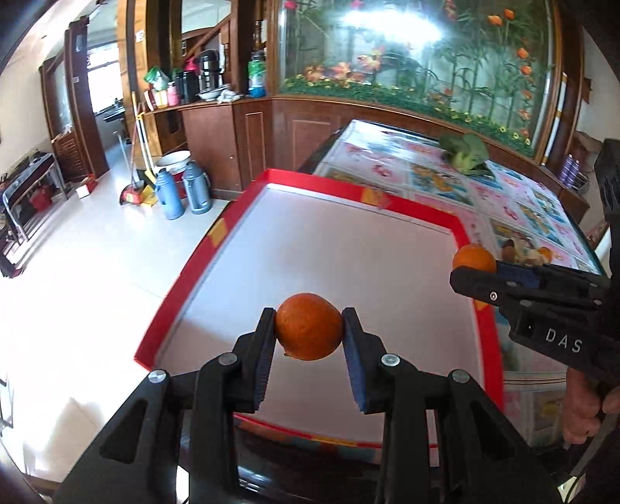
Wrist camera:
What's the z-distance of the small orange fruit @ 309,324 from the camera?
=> Around 9.9 centimetres.
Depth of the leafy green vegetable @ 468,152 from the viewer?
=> Roughly 40.5 centimetres.
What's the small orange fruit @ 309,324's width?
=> Somewhere near 3.0 centimetres.
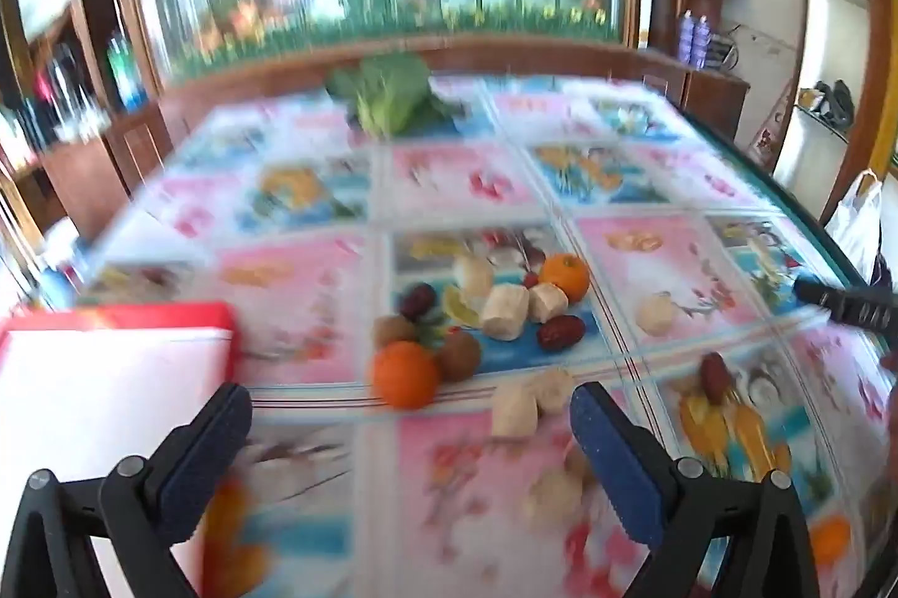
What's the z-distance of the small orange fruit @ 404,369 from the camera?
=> Around 17.0 centimetres.
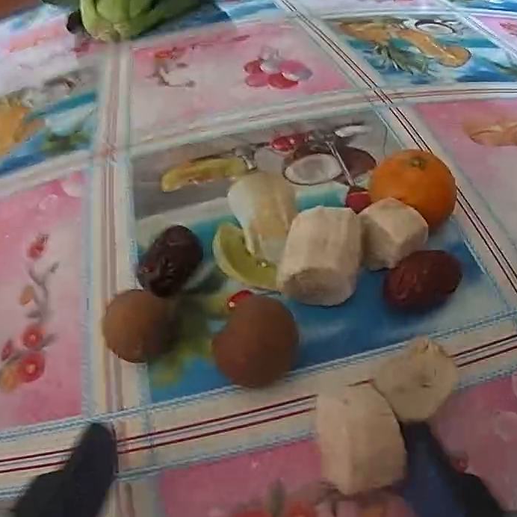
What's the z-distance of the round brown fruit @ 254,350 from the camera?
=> Around 12.3 centimetres.
